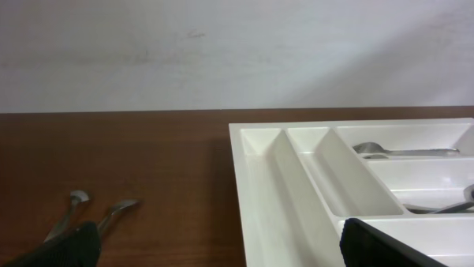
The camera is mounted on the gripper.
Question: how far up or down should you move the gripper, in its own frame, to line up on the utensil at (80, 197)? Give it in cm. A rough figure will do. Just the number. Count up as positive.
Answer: -15

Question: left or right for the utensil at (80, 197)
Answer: left

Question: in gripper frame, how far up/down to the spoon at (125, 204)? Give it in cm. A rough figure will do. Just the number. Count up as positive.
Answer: -15

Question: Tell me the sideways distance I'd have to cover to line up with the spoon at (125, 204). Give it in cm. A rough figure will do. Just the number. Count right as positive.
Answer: -13

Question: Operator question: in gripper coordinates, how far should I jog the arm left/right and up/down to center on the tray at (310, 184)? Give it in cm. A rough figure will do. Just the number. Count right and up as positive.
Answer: (11, -11)

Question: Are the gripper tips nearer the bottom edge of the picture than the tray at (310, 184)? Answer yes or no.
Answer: Yes.

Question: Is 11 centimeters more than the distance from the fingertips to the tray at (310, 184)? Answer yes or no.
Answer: No.

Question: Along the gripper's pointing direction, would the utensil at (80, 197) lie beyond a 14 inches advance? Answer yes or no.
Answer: No.

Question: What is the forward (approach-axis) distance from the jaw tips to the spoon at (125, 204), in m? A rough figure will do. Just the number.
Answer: 0.20

